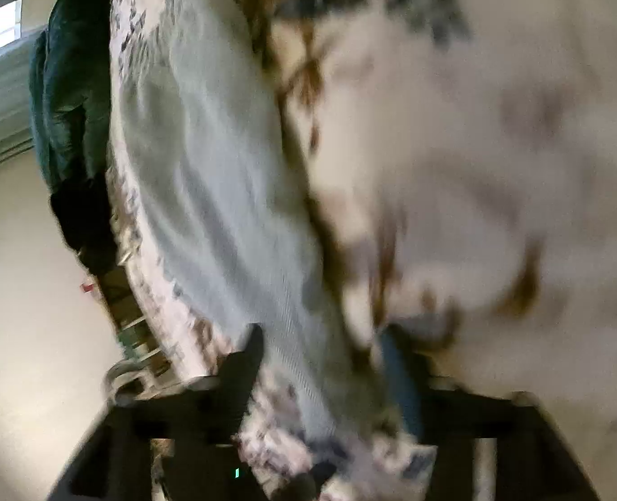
**which is nearer, the surface at [281, 470] or the surface at [371, 410]**
The closer one is the surface at [371, 410].

**Which has more distance from the camera: the surface at [405, 50] or the surface at [278, 450]?**
The surface at [278, 450].

**Say the depth of the surface at [433, 342].**
10.1 cm.

**Give the depth of the surface at [461, 410] relative to the camera.**
Roughly 6.3 cm.

